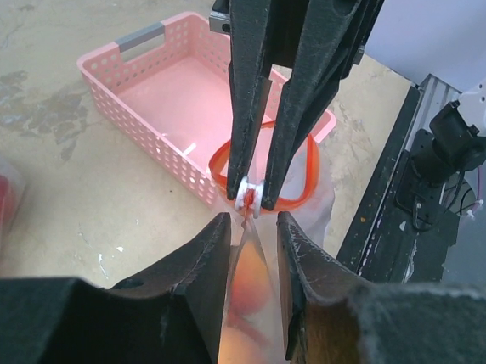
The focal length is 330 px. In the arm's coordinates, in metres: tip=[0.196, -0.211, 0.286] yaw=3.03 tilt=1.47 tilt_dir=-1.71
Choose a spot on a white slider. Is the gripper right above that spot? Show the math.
White slider: pixel (245, 186)
Where the gripper would land: (253, 218)
Gap right in the image ≈ -0.009 m
Gap up in the image ≈ 0.000 m
Image right, in the arm's axes = (cos(yaw), sin(yaw)) = (cos(3.03), sin(3.03)) = (-0.994, 0.111)
Image up, in the arm's axes = (-sin(yaw), cos(yaw)) = (-0.111, -0.994)
Move = gap right × image right + gap up × image up = -0.009 × (-0.994, 0.111) + 0.000 × (-0.111, -0.994) = (0.009, -0.001) m
Target = tip + move = (0.196, -0.211) + (0.009, -0.001) = (0.205, -0.212) m
Length of the move = √(0.009² + (-0.001)²) = 0.009 m
Lined up (within 0.02 m)? 0.009 < 0.02, so yes
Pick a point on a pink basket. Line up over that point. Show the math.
Pink basket: pixel (166, 96)
Where the gripper would land: (253, 218)
Gap right in the image ≈ -0.094 m
Gap up in the image ≈ 0.324 m
Image right, in the arm's axes = (cos(yaw), sin(yaw)) = (cos(3.03), sin(3.03)) = (-0.994, 0.111)
Image up, in the arm's axes = (-sin(yaw), cos(yaw)) = (-0.111, -0.994)
Move = gap right × image right + gap up × image up = -0.094 × (-0.994, 0.111) + 0.324 × (-0.111, -0.994) = (0.057, -0.332) m
Target = tip + move = (0.196, -0.211) + (0.057, -0.332) = (0.253, -0.543) m
Length of the move = √(0.057² + (-0.332)²) = 0.337 m
Lined up already (within 0.02 m)? 0.337 ≥ 0.02, so no
